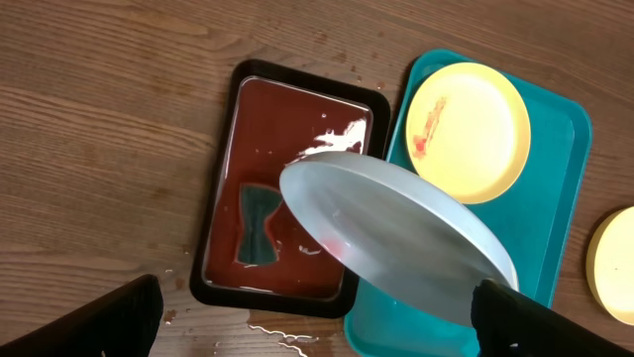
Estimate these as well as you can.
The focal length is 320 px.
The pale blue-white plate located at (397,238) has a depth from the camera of 24 cm.
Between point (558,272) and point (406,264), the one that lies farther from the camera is point (558,272).
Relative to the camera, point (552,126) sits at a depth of 47 cm.
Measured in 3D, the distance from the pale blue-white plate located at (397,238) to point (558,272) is 38 cm.
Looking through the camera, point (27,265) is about 34 cm away.
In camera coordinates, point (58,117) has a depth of 35 cm.
